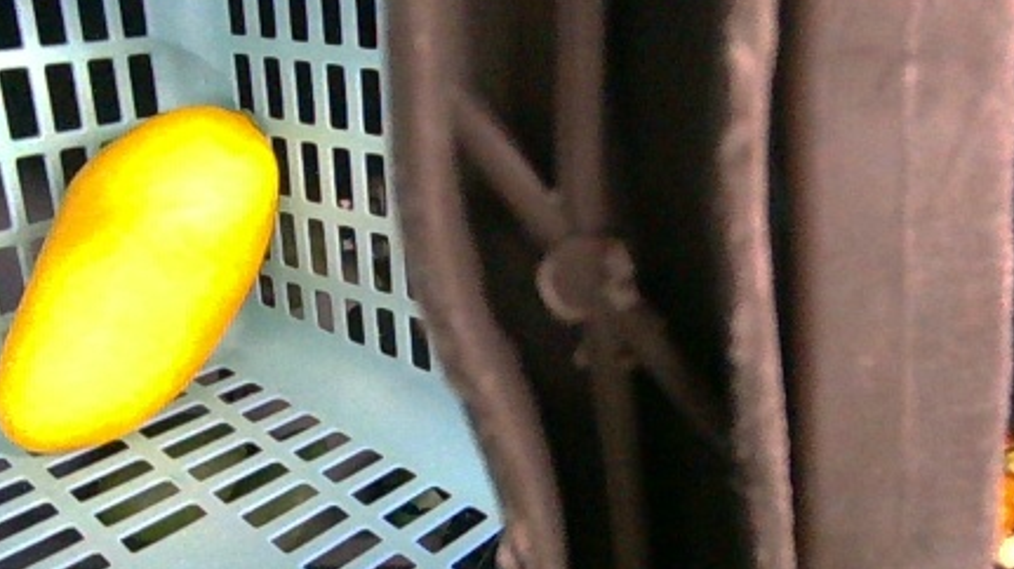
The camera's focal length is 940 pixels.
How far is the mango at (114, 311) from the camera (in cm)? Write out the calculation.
Physical span ≈ 12.0 cm
Opposite edges: (28, 449), (240, 110)
Apparent span = √((240 - 28)² + (449 - 110)²) = 400 px
Depth = focal length · physical span / apparent span = 940 · 12.0 / 400 = 28.2 cm
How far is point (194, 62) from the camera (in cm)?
31.3
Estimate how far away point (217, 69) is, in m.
0.32
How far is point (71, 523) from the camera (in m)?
0.27
